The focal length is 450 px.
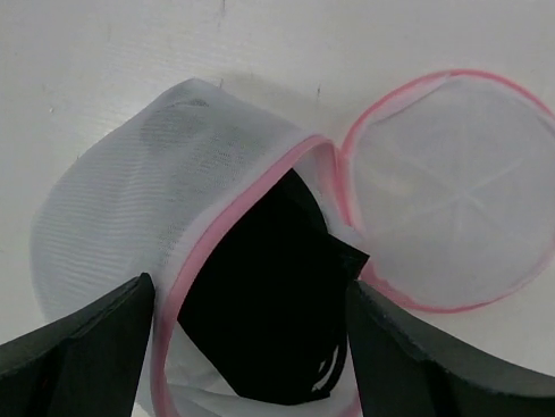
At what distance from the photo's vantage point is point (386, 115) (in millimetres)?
303

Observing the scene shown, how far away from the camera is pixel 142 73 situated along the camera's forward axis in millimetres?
294

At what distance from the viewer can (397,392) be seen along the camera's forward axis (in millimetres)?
90

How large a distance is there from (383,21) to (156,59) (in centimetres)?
15.2

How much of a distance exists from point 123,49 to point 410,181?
8.25 inches

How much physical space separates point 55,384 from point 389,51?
0.942 ft

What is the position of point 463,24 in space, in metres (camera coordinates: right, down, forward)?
(0.124, -0.123, 0.306)

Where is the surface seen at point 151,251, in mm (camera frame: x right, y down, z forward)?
(-46, 16, 159)

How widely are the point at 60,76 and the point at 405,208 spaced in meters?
0.24

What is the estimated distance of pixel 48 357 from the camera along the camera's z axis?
80 mm

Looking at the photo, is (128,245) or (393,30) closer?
(128,245)

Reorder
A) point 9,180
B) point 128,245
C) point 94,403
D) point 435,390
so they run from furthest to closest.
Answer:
1. point 9,180
2. point 128,245
3. point 94,403
4. point 435,390

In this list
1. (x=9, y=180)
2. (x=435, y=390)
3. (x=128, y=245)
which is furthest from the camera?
(x=9, y=180)

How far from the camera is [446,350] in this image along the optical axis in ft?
0.28

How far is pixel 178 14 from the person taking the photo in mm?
296

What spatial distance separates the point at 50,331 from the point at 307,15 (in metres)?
0.27

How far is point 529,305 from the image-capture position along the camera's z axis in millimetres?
309

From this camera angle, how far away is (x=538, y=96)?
0.31m

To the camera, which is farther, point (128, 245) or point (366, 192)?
point (366, 192)

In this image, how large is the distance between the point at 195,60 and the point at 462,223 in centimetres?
21.0

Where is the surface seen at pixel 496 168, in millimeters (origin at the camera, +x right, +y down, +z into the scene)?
(149, -27, 307)

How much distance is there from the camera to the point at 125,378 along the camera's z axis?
0.12 meters
